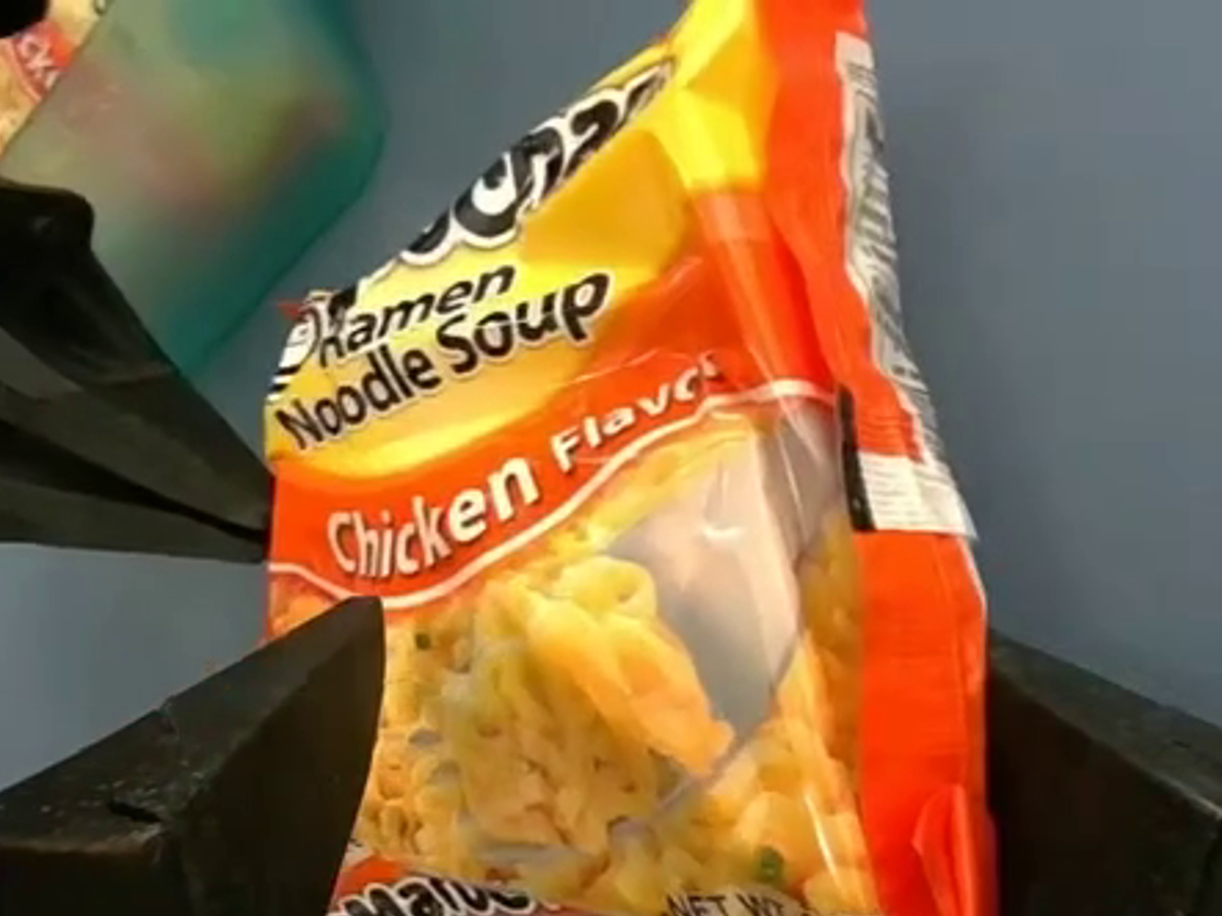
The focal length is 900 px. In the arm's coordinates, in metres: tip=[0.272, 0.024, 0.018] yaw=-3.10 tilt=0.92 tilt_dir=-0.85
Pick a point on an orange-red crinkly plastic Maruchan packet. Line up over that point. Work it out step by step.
Orange-red crinkly plastic Maruchan packet: pixel (605, 442)
Where the gripper would land: (649, 644)
Gap right in the image ≈ 0.003 m
Gap up in the image ≈ 0.022 m
Image right, in the arm's axes = (cos(yaw), sin(yaw)) = (cos(-3.10), sin(-3.10)) = (-0.999, -0.042)
Image up, in the arm's axes = (-sin(yaw), cos(yaw)) = (0.042, -0.999)
Move = gap right × image right + gap up × image up = 0.003 × (-0.999, -0.042) + 0.022 × (0.042, -0.999) = (-0.002, -0.022) m
Goal = tip + move = (0.272, 0.024) + (-0.002, -0.022) = (0.270, 0.002) m
Length of the move = √((-0.002)² + (-0.022)²) = 0.022 m
Lined up before the move (within 0.02 m)? 0.022 ≥ 0.02, so no
